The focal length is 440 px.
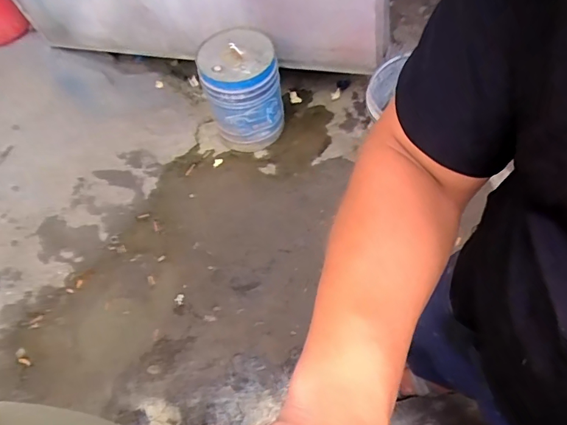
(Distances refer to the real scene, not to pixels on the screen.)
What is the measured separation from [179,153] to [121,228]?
388 millimetres

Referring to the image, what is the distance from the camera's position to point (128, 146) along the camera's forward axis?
1.804 m

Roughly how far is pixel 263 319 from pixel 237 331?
8.7 centimetres

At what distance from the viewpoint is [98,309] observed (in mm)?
1493

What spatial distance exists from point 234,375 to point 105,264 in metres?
0.644

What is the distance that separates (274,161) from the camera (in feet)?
5.688

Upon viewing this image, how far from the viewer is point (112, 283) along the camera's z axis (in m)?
1.540

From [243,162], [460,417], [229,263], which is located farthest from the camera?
[243,162]

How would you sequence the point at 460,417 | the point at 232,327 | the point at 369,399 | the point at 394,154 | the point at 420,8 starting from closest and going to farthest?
the point at 369,399 < the point at 394,154 < the point at 460,417 < the point at 232,327 < the point at 420,8

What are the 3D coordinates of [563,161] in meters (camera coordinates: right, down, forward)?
(0.149, -0.027, 0.228)

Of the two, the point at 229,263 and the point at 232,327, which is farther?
the point at 229,263

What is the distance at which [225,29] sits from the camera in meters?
1.556

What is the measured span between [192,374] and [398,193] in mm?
1176

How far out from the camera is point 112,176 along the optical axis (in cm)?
174.7

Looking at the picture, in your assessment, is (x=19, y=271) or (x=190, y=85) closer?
(x=19, y=271)

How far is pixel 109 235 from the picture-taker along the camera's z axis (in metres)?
1.652

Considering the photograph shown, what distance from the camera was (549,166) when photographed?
0.239 m

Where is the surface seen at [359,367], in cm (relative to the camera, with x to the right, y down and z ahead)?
(4.2, 8.5, 24.0)

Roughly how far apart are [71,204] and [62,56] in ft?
2.720

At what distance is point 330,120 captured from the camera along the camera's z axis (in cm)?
179.3

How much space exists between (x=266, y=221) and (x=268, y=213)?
0.158ft

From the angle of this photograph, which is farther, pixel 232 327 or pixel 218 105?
pixel 218 105

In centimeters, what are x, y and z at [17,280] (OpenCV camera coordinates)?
(-92.4, 23.9, 156.4)
